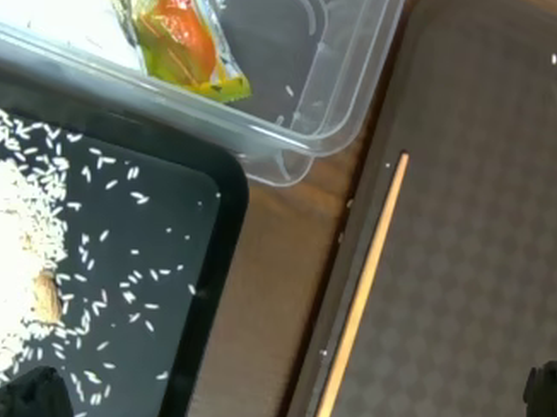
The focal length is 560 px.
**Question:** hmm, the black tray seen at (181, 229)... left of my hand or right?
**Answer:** left

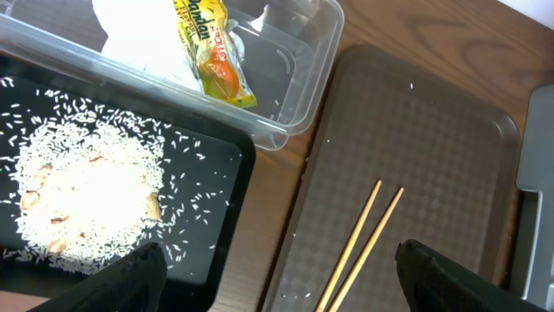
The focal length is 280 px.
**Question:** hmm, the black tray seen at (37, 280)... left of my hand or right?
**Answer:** left

